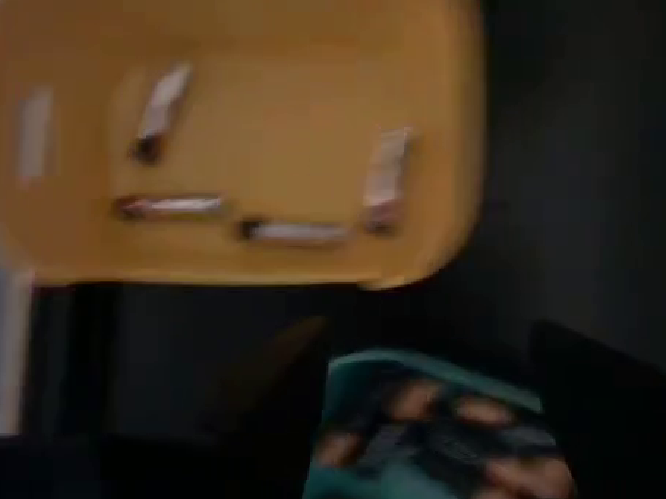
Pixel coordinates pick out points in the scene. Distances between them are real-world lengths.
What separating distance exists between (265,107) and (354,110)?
0.123 feet

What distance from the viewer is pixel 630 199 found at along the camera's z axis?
0.183 metres

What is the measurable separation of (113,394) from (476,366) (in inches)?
6.31

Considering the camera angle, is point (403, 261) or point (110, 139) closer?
point (403, 261)

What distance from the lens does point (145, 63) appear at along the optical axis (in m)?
0.201

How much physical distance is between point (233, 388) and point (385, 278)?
0.279 feet

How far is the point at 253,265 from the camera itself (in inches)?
7.21

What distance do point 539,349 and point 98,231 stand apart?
172mm

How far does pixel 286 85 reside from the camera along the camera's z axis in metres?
0.200

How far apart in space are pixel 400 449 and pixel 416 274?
0.098 meters

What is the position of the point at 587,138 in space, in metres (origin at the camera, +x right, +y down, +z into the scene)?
(0.105, -0.046, 0.185)

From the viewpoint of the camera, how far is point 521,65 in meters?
0.189

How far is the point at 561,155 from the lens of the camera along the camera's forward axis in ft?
0.614

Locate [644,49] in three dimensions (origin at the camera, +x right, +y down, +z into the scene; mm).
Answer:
(128, -82, 181)

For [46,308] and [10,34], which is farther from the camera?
[46,308]

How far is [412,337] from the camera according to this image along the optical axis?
0.651ft

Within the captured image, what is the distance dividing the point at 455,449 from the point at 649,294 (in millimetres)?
104

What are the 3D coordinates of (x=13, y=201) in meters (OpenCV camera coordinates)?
(-0.105, -0.016, 0.169)

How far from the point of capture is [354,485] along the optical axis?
0.663 feet

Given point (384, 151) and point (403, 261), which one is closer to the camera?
point (403, 261)

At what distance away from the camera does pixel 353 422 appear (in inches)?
7.96
